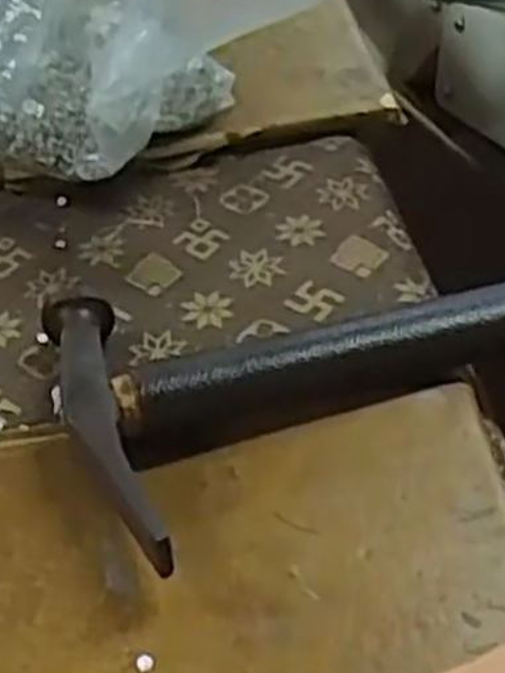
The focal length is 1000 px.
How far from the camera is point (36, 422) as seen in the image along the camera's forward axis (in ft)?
1.287

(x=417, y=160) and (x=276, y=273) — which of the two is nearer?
(x=276, y=273)

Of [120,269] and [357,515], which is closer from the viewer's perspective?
[357,515]

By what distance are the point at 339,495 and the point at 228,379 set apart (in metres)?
0.059

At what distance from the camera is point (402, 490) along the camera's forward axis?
0.362 metres

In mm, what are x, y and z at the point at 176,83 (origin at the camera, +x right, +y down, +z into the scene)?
(-38, -126, 491)

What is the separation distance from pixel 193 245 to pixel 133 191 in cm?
5.2

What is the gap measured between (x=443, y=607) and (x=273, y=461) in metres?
0.080

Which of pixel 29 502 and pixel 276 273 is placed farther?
pixel 276 273

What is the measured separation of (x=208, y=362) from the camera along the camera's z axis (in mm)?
379

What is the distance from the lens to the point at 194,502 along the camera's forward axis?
360 mm

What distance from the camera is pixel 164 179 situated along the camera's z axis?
0.501m

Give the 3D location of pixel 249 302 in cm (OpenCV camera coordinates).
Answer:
(-0.1, -1.5, 44.0)

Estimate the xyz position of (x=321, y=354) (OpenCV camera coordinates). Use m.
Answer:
(0.026, 0.007, 0.384)

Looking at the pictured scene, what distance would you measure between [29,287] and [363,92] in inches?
8.02

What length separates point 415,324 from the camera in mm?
395

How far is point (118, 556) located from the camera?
34.7 cm

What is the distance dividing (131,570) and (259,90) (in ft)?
0.937

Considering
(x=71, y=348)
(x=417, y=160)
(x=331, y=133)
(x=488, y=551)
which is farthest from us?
(x=417, y=160)

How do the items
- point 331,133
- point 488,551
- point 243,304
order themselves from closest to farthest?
point 488,551 < point 243,304 < point 331,133

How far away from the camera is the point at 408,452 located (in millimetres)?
373

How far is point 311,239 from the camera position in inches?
18.28
